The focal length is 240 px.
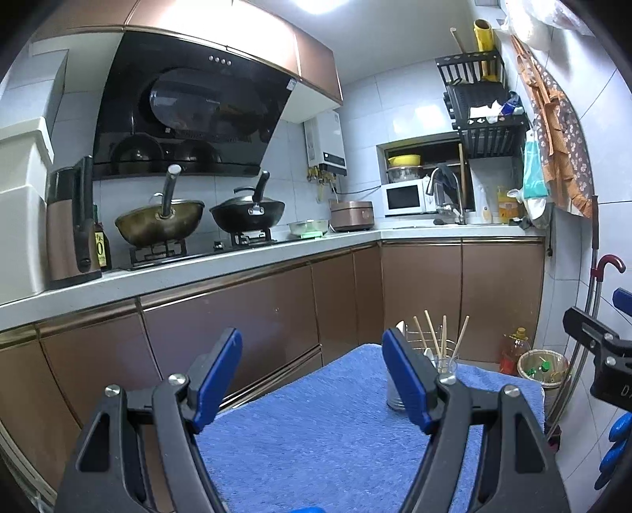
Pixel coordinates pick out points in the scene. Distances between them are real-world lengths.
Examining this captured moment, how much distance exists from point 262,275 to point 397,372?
0.59m

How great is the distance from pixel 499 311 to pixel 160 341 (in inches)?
52.33

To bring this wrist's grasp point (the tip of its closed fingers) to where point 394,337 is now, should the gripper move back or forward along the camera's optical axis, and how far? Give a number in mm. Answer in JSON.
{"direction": "back", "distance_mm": 24}

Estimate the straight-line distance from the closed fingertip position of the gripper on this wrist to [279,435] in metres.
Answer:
0.40

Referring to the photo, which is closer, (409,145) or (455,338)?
(455,338)

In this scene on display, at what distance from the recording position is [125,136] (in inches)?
24.74

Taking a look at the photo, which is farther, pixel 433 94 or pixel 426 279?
pixel 433 94

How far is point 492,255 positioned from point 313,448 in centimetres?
107.4

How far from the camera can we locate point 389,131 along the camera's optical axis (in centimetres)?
161.5

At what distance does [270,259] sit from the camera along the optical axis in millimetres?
671

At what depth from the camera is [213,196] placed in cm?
111.3

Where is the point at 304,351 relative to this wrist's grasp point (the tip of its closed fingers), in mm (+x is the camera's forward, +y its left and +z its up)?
(677, 26, -267)

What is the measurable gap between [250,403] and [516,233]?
120.8cm

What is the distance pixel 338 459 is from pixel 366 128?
2.06 metres

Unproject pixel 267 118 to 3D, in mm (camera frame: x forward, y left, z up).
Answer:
(1019, 220, 722)

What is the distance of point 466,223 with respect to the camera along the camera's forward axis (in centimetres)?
138.7

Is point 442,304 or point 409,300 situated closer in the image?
point 442,304

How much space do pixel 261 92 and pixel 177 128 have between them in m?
0.45

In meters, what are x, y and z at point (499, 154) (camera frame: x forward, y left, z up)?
(1.117, -1.234, 0.734)

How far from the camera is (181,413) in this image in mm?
61

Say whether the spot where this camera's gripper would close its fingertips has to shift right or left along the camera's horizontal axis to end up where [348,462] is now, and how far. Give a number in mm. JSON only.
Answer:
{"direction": "right", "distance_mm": 60}

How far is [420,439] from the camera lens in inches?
12.73

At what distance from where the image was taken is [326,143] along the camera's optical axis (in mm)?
1593

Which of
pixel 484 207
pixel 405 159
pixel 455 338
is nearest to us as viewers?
pixel 455 338

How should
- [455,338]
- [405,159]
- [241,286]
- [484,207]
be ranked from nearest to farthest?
[241,286] → [455,338] → [484,207] → [405,159]

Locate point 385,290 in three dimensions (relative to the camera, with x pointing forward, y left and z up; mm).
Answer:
(1309, -408, -139)

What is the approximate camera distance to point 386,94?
1.54m
